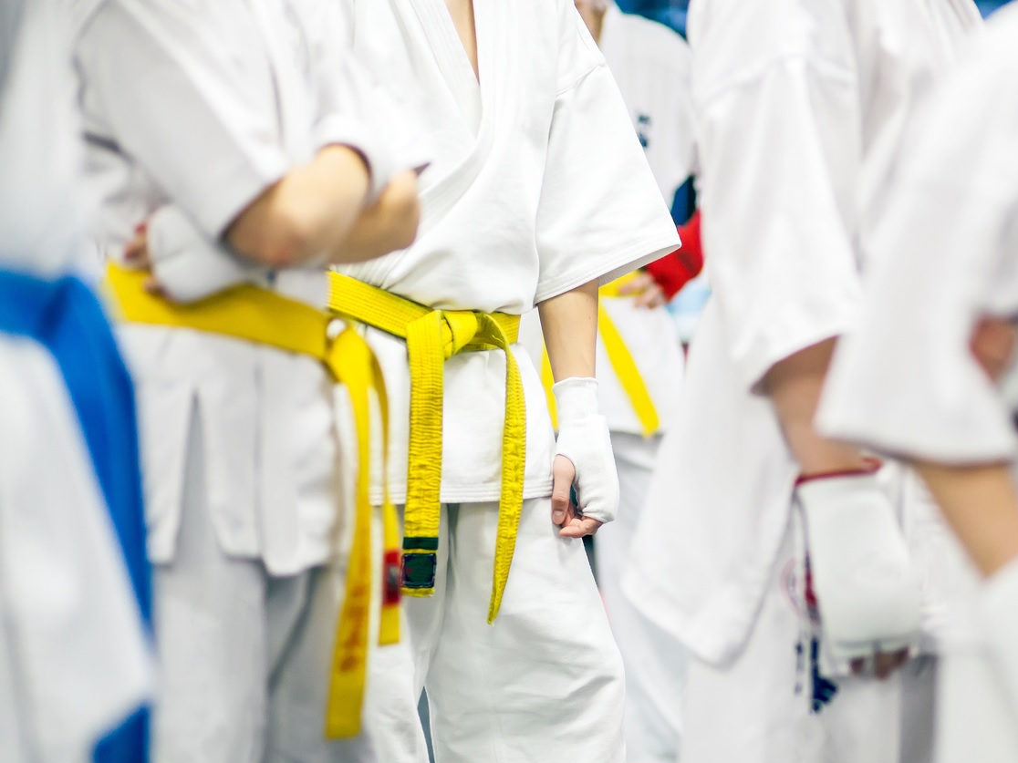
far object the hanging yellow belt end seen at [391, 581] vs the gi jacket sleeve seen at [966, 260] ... The hanging yellow belt end
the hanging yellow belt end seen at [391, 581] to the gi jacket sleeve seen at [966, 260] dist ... 78.7 centimetres
